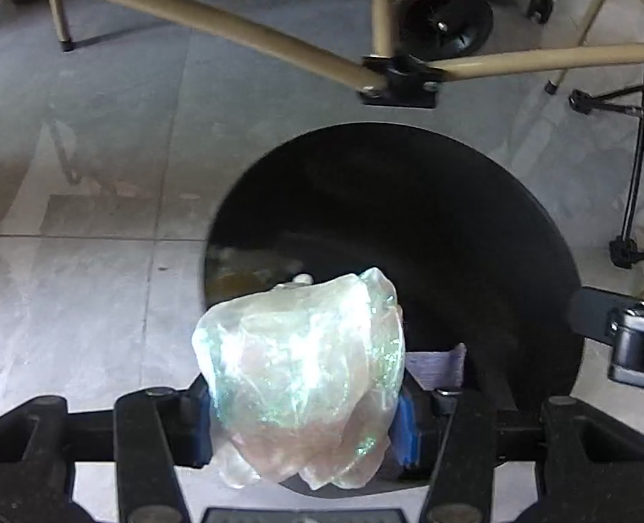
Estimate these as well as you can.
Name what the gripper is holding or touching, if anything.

A shiny, translucent iridescent bundle

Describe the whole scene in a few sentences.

A black gripper holds a shiny, translucent, iridescent bundle over a round black bin standing on a grey tiled floor. Tan metal tubes joined by a black bracket cross the top of the view, with a black wheel behind them. Thin black legs of some stand or furniture are visible at the right.

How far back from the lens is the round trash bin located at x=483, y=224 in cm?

I'd estimate 34.9 centimetres.

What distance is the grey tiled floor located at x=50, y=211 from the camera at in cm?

Its depth is about 56.0 centimetres.

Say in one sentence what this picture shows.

A gripper is holding a crumpled-looking, pearly translucent object above a round black bin on a tiled floor.

